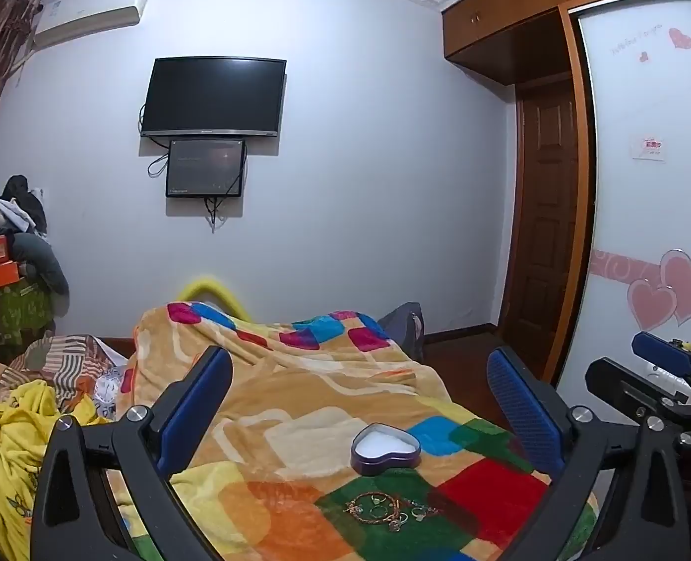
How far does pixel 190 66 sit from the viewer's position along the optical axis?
1107mm

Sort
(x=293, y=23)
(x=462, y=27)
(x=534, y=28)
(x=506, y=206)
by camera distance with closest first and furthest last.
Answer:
(x=534, y=28) < (x=293, y=23) < (x=462, y=27) < (x=506, y=206)

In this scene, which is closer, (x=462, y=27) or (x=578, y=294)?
(x=578, y=294)

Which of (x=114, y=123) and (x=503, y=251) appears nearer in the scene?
(x=114, y=123)

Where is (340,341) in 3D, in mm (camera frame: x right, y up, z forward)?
(-18, -193, 952)

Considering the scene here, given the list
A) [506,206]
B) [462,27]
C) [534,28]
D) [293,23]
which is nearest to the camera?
[534,28]

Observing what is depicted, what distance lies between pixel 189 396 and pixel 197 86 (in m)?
1.614

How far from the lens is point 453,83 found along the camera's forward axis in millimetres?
1685

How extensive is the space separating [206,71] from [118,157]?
0.640 meters

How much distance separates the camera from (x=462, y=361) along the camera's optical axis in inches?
74.59

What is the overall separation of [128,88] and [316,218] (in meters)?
1.338

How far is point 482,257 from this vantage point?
2.119m

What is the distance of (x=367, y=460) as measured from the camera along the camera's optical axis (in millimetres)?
368

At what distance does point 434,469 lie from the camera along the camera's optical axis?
0.372 meters

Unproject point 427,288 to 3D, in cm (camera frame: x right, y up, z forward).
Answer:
(55.0, -5.8, 199.6)

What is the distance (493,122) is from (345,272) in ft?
5.241

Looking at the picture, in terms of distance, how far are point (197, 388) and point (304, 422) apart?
1.478 feet

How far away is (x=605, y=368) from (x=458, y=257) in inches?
80.59

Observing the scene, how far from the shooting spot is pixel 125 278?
1331 millimetres

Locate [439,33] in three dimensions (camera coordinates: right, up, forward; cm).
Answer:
(64.9, 173.3, 155.2)

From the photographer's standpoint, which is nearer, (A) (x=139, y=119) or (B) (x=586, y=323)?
(B) (x=586, y=323)

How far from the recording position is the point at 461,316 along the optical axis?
85.95 inches

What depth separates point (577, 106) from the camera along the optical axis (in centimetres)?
83.7
